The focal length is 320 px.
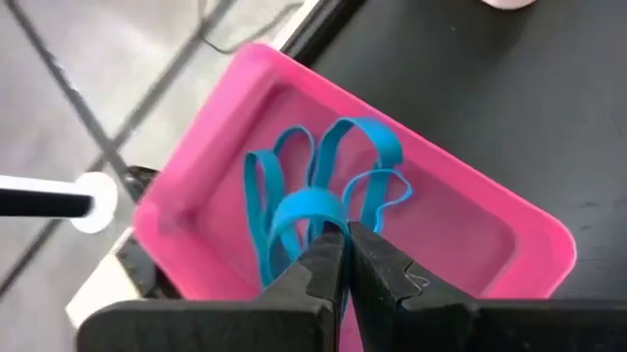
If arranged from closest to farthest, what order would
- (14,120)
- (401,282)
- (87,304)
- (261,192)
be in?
1. (401,282)
2. (261,192)
3. (87,304)
4. (14,120)

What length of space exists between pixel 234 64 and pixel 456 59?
0.571 ft

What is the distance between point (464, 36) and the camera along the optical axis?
25.2 centimetres

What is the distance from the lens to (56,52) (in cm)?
180.5

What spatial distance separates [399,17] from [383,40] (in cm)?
2.4

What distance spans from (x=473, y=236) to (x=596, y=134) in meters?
0.11

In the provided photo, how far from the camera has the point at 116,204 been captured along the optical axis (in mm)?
1414

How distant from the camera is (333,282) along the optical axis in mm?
65

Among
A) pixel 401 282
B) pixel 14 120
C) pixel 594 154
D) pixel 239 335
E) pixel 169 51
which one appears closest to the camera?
pixel 239 335

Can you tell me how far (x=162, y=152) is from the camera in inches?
56.32

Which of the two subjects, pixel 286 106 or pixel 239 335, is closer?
pixel 239 335

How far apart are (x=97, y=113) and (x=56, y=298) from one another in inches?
36.09

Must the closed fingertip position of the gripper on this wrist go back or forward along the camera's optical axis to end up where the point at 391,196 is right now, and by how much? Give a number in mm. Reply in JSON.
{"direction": "forward", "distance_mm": 141}

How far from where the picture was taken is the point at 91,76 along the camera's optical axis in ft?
5.49

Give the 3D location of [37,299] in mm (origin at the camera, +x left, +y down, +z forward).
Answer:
(1354, 586, 1527)

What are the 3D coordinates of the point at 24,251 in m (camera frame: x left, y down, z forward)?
(1.492, 0.372, 1.609)

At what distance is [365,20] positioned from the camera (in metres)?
0.28

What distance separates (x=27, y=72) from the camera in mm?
1869

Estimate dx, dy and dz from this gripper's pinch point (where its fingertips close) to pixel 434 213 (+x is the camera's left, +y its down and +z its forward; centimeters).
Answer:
(-7.9, 0.7, 13.1)

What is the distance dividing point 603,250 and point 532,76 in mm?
128

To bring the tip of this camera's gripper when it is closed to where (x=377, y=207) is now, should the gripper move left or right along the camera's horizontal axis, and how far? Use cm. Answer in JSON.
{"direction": "right", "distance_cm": 3.5}

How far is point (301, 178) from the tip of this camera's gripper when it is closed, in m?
0.17

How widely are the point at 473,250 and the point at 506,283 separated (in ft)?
0.09

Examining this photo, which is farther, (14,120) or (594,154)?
(14,120)

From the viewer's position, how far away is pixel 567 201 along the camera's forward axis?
214 mm

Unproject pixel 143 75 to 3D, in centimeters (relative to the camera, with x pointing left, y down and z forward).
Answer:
(84.3, -50.6, 153.7)

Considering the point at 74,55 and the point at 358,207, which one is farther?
the point at 74,55
